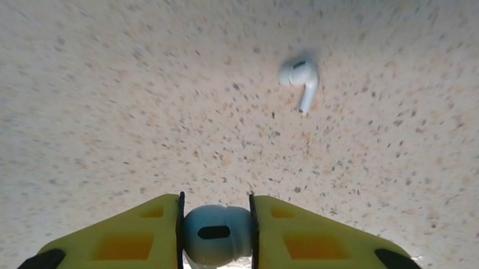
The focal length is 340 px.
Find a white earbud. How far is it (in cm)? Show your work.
Position in the image: (216, 232)
Opposite edges: (217, 205), (217, 265)
Size in the image = 265 - 205 = 60 px
True size ≈ 1.4 cm
Depth = focal length * true size / size in the image = 340 * 1.4 / 60 = 7.9 cm
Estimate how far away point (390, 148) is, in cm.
19.7
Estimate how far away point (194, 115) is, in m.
0.226
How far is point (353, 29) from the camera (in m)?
0.203
